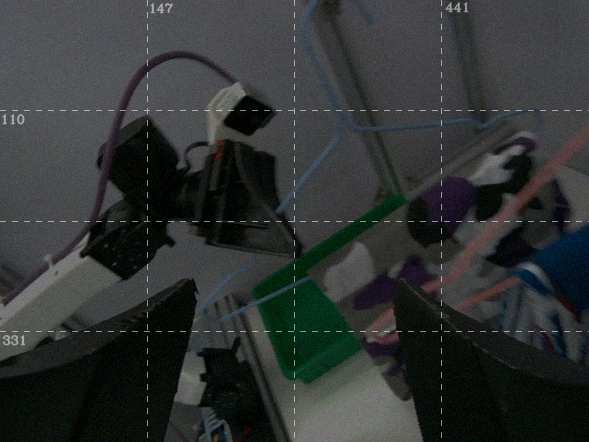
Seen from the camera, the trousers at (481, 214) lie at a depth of 40.2 cm.
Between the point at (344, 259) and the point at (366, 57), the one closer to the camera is the point at (344, 259).
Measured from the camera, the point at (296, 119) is 77.4 cm away.
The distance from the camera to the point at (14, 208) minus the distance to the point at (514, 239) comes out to 28.6 cm.
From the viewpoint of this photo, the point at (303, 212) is 88.0 cm away.
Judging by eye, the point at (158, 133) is 39.6 cm from the camera.
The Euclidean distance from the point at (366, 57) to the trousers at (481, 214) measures 48.3 cm.
